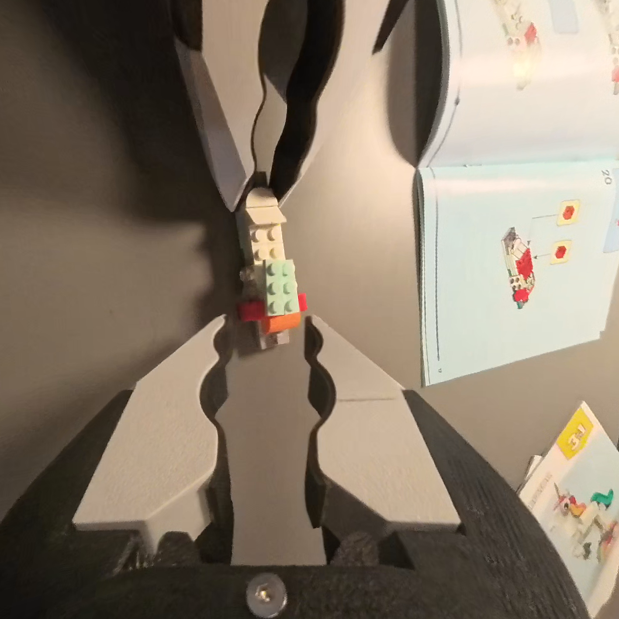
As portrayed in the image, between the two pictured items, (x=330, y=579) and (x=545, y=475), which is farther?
(x=545, y=475)

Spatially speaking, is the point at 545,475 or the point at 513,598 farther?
the point at 545,475

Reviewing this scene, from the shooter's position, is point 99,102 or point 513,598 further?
point 99,102

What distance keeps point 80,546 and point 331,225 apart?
170 millimetres

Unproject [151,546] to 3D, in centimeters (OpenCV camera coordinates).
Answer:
(-2.9, 4.3, 5.7)

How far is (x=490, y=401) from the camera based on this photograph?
0.255m

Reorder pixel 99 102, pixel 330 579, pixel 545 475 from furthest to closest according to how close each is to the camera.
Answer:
1. pixel 545 475
2. pixel 99 102
3. pixel 330 579

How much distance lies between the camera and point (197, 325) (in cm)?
16.3

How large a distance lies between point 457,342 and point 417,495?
184 millimetres

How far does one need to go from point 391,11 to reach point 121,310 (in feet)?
0.480

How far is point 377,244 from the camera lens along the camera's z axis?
0.205 metres

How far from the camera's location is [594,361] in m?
0.302

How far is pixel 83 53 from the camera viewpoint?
0.139 meters

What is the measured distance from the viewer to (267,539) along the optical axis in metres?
0.184

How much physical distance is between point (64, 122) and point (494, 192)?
0.226m

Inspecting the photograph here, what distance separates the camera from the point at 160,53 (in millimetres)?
151

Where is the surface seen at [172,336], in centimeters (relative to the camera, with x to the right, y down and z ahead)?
(-6.4, 1.3, 15.7)

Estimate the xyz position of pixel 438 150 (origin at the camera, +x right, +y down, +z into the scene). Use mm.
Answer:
(66, -82, 208)

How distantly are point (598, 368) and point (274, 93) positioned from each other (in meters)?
0.315

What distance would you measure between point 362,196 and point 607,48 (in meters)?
0.157

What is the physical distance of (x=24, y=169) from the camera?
13.0 centimetres

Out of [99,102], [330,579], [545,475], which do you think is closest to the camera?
[330,579]

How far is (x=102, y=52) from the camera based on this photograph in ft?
0.464
